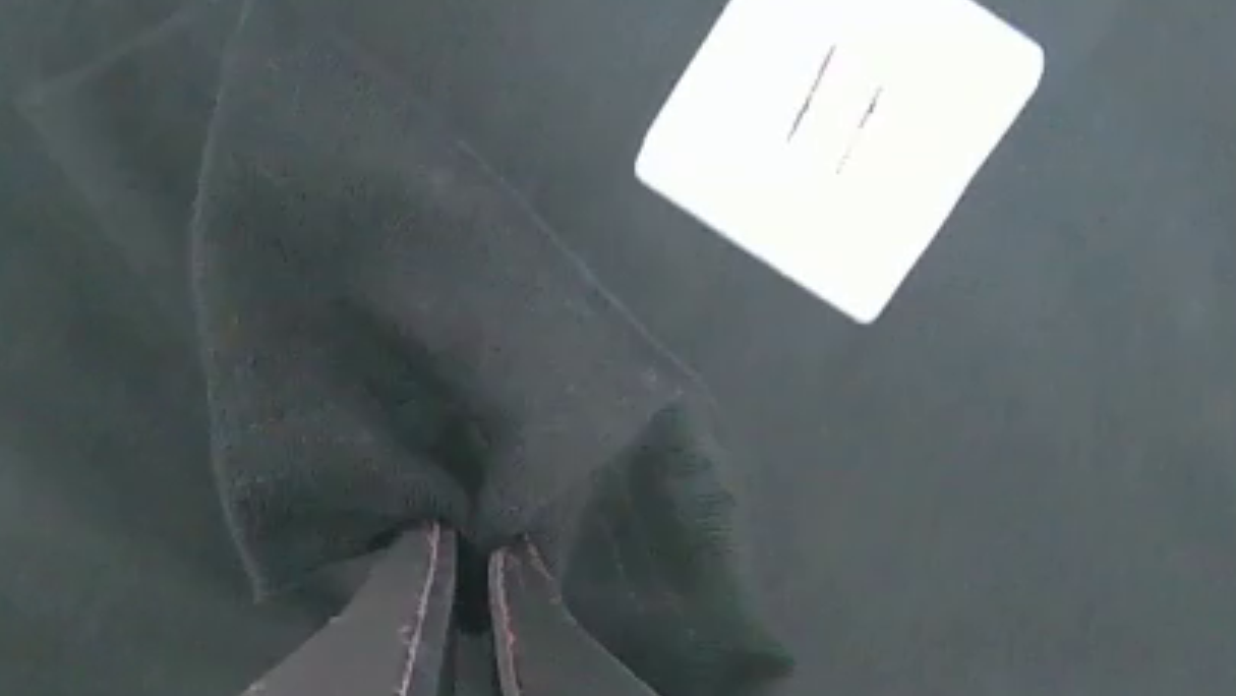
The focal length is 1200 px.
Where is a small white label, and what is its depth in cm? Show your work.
Location: (837, 114)
Endpoints: (715, 28), (959, 194)
Apparent size = √((959 - 715)² + (194 - 28)²) = 295 px
True size ≈ 5.0 cm
Depth = focal length × true size / apparent size = 1200 × 5.0 / 295 = 20.3 cm
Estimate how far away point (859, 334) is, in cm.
20.4
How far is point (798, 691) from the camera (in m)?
0.220
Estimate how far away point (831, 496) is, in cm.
21.0
